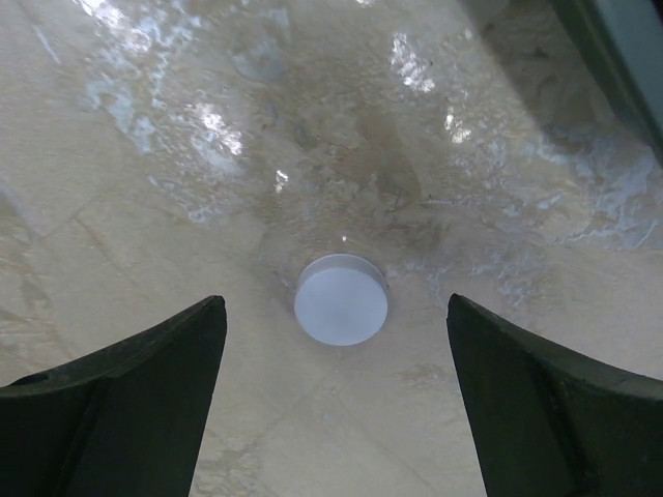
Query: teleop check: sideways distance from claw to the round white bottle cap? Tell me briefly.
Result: From here, 0.2 centimetres to the right.
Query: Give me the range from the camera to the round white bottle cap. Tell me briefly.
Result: Roughly 17.0 centimetres.
